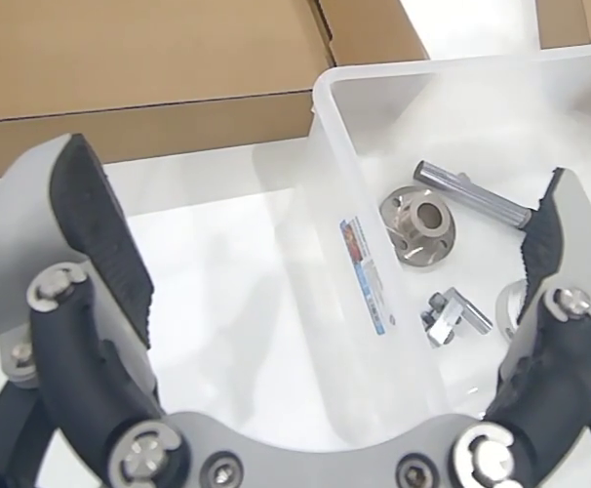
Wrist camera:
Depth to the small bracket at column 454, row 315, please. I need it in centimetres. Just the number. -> 31.5
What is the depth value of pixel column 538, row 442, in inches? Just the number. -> 2.8
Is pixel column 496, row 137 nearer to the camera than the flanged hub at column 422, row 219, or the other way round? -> flanged hub at column 422, row 219
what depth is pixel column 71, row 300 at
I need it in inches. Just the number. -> 3.3
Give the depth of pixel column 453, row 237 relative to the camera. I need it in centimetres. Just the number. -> 32.7
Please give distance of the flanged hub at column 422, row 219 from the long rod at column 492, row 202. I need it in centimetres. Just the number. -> 6.4
